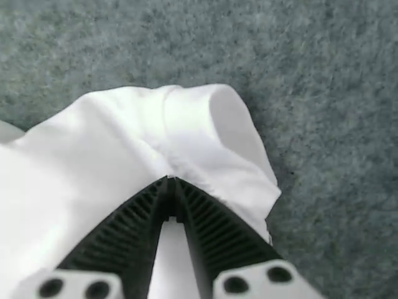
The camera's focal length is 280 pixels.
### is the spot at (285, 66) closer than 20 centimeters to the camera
Yep

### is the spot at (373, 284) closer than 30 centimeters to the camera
Yep

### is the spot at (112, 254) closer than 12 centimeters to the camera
Yep

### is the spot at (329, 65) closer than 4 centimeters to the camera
Nope

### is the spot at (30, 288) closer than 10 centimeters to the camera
Yep

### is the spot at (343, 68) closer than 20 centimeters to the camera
Yep

